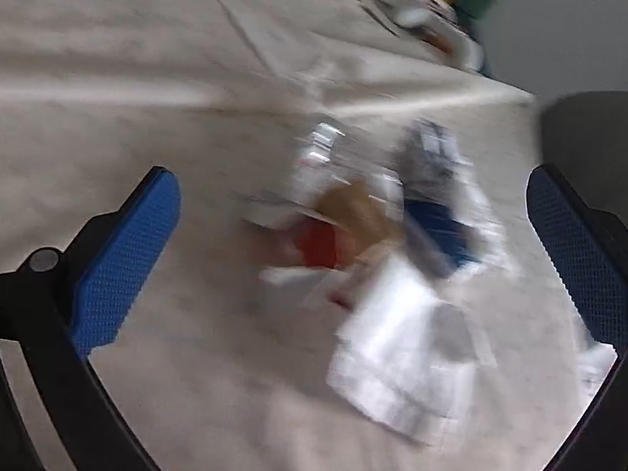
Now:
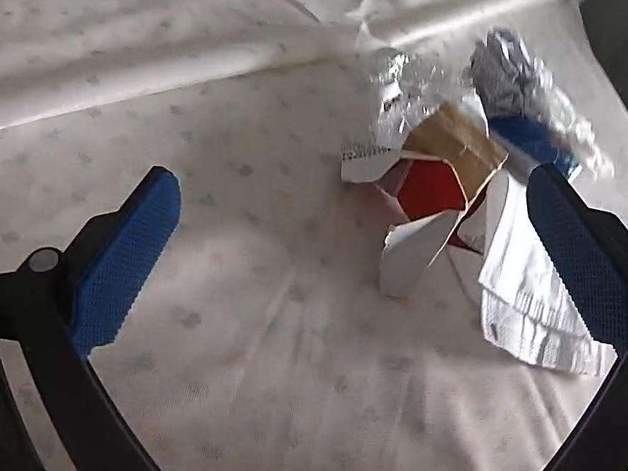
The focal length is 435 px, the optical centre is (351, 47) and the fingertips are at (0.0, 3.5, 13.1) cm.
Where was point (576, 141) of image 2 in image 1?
[478, 238]
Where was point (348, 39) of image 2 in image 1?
[293, 98]
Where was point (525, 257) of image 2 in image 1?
[396, 328]
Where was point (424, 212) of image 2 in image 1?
[311, 265]
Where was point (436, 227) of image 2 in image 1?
[319, 281]
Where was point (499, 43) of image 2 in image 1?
[426, 135]
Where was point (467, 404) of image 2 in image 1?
[309, 441]
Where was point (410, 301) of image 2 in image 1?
[284, 337]
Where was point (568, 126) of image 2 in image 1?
[475, 223]
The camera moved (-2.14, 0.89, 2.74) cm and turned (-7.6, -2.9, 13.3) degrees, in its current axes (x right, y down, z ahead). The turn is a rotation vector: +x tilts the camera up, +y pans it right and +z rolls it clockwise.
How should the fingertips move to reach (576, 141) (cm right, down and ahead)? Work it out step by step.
Match in image 1: (478, 238)
Lens distortion: too large to triangulate
Depth ≈ 25.6 cm
Right of the camera ≈ 14.9 cm
Down from the camera ≈ 6.2 cm
From the fingertips = (right, down, depth) - fingertips = (14.9, 6.2, 25.6) - (0.0, 3.5, 13.1) = (14.9, 2.7, 12.5) cm
Would closing now pinch that exact spot? no
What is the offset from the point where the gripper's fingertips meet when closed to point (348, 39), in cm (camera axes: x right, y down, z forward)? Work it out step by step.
Match in image 1: (293, 98)
Lens distortion: small
Corrected for the turn = (293, 98) rotated by (7.6, 2.9, -13.3) degrees = (322, 50)
Shift in x = 322 - 348 = -26 px
Pixels from centre = 322 - 351 = -29 px
Depth = (focal length · move right - pixels from centre · move ahead) / shift = (435 · (-2.14) - (-29) · 2.74) / (-26) = (-930.9 - (-79.46)) / (-26) = -851.44 / (-26) = 32.7 cm
Right of the camera = (x - centre x) · depth / focal length = (348 - 351) · 32.7 / 435 = -0.2 cm
Down from the camera = (y - centre y) · depth / focal length = (39 - 47) · 32.7 / 435 = -0.6 cm
From the fingertips = (right, down, depth) - fingertips = (-0.2, -0.6, 32.7) - (0.0, 3.5, 13.1) = (-0.2, -4.1, 19.6) cm
Would closing now pinch that exact spot? no
